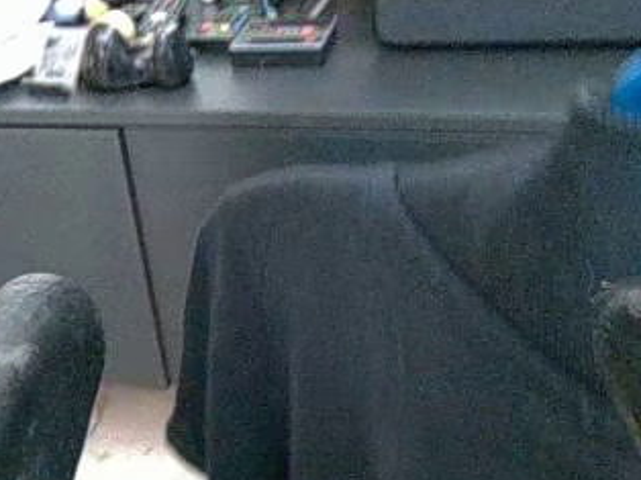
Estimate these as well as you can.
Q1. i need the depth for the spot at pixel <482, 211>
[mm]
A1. 197 millimetres

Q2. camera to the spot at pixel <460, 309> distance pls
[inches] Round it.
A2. 8 inches

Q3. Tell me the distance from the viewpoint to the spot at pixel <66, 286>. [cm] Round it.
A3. 9 centimetres

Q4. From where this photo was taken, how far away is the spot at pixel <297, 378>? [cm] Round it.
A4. 32 centimetres

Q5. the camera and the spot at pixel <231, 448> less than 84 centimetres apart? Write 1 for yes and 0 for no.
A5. 1

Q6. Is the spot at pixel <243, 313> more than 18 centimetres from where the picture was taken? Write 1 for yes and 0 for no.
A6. 1

